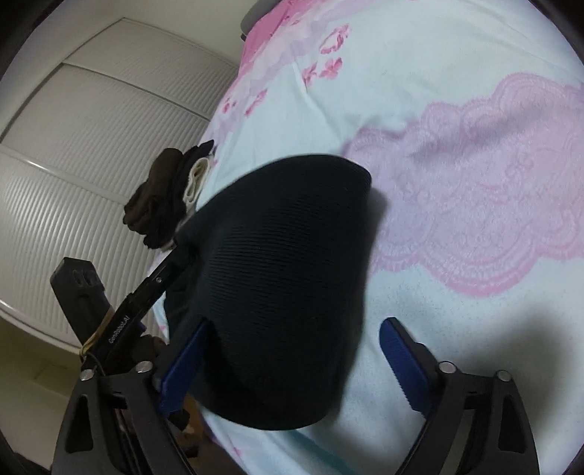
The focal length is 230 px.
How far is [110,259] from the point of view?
0.979m

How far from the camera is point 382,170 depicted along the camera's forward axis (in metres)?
0.150

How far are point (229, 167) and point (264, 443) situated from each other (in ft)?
1.317

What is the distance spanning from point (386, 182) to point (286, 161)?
0.233ft

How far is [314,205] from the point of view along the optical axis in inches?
4.43

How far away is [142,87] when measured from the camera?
1227mm

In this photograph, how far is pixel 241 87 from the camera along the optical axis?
69.3 cm

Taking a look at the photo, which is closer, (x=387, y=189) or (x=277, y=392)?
(x=277, y=392)

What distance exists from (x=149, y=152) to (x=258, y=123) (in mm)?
1367

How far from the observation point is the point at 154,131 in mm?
1300

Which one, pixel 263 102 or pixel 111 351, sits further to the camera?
pixel 263 102

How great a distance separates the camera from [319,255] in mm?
110

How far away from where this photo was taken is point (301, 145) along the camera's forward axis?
24.2cm

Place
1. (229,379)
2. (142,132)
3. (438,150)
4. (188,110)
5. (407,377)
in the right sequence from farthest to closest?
1. (188,110)
2. (142,132)
3. (438,150)
4. (229,379)
5. (407,377)

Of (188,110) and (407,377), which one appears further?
(188,110)

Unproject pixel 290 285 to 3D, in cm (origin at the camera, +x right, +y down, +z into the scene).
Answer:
(-0.1, 2.2, 10.4)

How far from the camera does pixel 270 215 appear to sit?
0.110 metres

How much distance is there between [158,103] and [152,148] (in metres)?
0.439

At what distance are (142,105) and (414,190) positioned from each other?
1.920 metres

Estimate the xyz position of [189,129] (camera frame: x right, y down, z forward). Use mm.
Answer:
(-782, -839, 1486)

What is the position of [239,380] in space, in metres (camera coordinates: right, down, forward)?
(-0.026, 0.069, 0.093)

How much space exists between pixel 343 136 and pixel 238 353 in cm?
19.1

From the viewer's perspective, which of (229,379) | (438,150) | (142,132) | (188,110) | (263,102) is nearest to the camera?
(229,379)
